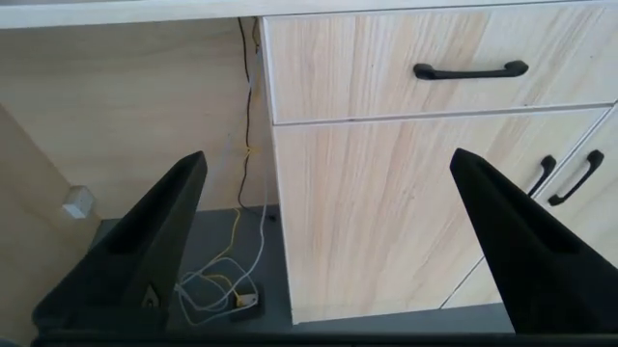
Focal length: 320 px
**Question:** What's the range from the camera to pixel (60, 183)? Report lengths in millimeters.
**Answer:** 1048 mm

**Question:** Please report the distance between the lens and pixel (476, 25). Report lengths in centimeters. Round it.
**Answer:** 33 cm

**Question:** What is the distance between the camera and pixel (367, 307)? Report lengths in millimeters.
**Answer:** 939 mm

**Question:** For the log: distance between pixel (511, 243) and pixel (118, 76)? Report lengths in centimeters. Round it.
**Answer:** 96 cm

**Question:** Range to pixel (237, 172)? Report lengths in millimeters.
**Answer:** 1125 mm

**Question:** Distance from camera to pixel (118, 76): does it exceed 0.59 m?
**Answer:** yes

